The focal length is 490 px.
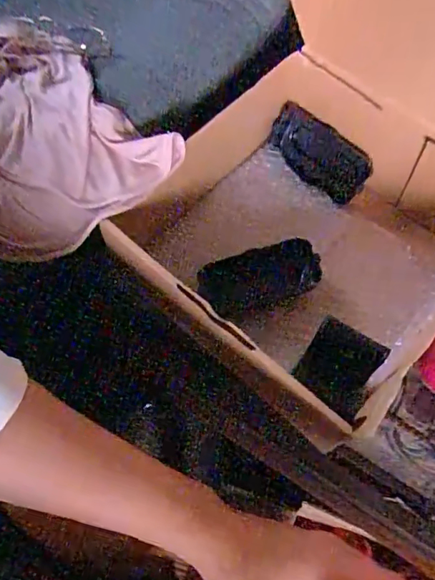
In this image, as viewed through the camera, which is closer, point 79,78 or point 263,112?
point 79,78

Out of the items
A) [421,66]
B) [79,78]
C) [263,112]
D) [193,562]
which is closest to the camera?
[193,562]

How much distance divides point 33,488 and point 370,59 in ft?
1.352

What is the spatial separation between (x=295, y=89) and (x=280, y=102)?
0.030m

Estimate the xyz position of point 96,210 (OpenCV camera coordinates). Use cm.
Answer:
(-9.9, -6.4, 40.0)

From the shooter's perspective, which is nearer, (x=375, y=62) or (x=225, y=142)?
(x=375, y=62)

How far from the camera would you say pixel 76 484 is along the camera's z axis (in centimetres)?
27.1

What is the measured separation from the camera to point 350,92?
0.468 metres

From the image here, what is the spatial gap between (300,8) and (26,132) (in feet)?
0.837

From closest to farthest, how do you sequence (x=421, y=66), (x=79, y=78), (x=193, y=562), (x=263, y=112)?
(x=193, y=562)
(x=421, y=66)
(x=79, y=78)
(x=263, y=112)

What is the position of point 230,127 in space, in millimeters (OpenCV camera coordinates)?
(14, -190, 593)

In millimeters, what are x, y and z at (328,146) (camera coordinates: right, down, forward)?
(113, -146, 519)

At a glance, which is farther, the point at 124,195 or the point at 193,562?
the point at 124,195

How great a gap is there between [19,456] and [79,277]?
0.528ft

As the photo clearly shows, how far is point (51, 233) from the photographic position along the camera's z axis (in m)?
0.391

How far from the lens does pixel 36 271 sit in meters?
0.388

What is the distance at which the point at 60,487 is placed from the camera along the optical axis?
0.882 feet

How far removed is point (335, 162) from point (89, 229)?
10.61 inches

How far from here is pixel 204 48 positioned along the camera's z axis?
0.452 m

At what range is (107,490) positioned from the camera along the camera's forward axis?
275 millimetres

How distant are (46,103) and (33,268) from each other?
14.6cm

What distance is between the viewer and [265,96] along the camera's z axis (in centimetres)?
54.4

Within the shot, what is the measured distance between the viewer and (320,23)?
1.412ft
